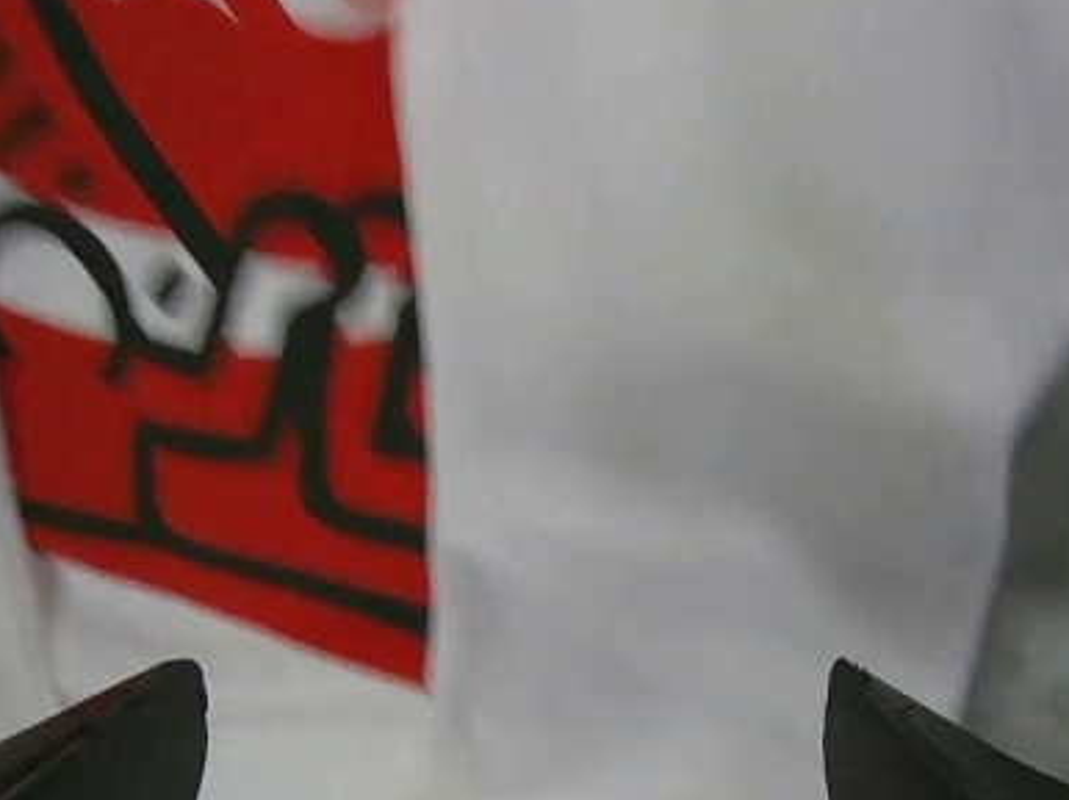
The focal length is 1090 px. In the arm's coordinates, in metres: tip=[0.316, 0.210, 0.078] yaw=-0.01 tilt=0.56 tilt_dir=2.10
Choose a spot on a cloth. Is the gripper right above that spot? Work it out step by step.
Cloth: at (776, 181)
Spot straight below the gripper: (625, 532)
Gap right in the image ≈ 0.023 m
Gap up in the image ≈ 0.063 m
Image right, in the arm's axes = (cos(yaw), sin(yaw)) = (cos(-0.01), sin(-0.01)) = (1.000, -0.010)
Image up, in the arm's axes = (-sin(yaw), cos(yaw)) = (0.010, 1.000)
Move = gap right * image right + gap up * image up = 0.023 * (1.000, -0.010) + 0.063 * (0.010, 1.000) = (0.024, 0.063) m
New position = tip + move = (0.316, 0.210) + (0.024, 0.063) = (0.340, 0.273) m
Distance to move = sqrt(0.024^2 + 0.063^2) = 0.067 m
Lined up (within 0.02 m)? 0.067 >= 0.02, so no
